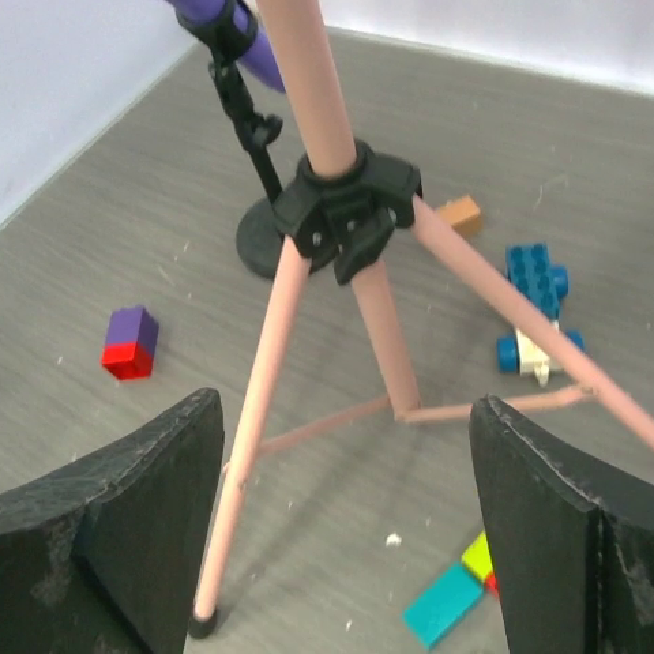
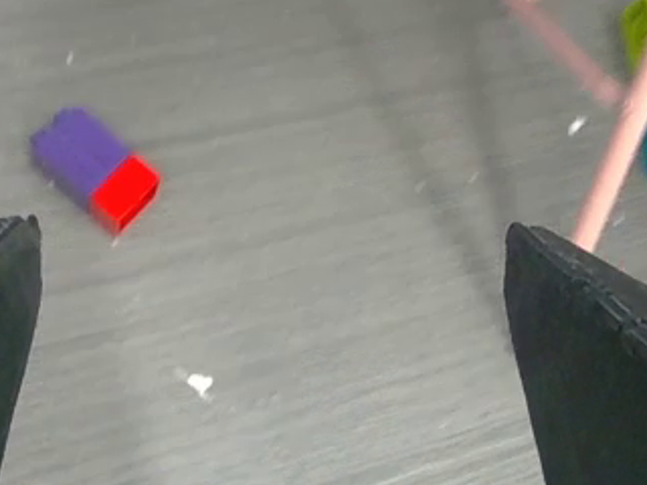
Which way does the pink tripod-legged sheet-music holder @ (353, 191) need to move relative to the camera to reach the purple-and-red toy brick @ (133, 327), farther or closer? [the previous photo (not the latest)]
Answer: farther
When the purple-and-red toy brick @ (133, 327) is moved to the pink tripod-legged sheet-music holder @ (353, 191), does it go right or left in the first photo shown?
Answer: right
